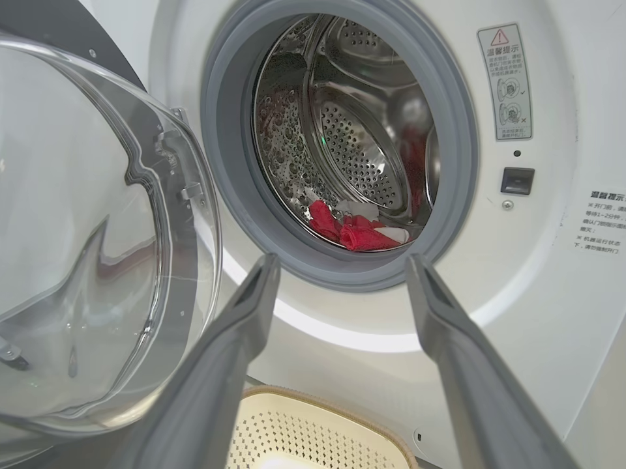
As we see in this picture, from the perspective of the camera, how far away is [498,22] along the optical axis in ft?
0.641

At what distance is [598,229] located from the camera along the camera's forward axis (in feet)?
0.666

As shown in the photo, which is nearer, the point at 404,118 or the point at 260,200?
the point at 260,200

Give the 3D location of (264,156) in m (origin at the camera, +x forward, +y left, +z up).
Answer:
(0.464, 0.070, 0.113)

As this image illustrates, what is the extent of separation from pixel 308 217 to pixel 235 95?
0.637ft

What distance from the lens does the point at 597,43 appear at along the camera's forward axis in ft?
0.534

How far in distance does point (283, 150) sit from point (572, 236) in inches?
19.76

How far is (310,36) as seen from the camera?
56.7 cm

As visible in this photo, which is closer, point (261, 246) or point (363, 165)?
point (261, 246)

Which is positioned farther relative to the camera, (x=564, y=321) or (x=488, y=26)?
(x=564, y=321)

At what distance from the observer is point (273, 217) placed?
0.447 meters

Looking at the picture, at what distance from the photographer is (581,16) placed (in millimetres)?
161

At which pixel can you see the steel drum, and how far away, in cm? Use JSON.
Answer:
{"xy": [362, 143], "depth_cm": 65.3}

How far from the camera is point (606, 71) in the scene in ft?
0.544

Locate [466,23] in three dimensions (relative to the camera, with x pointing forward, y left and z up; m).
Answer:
(0.205, -0.103, 0.142)

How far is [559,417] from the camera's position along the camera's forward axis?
286 mm

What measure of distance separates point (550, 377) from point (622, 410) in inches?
15.53

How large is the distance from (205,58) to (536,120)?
0.315 meters
